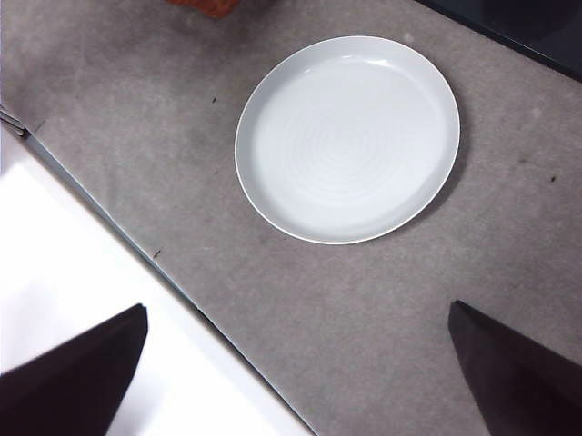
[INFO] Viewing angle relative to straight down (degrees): 22°
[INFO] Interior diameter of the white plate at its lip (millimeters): 177 millimeters
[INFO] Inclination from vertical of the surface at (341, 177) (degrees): 89°
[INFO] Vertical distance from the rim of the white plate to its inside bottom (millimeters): 13 millimeters
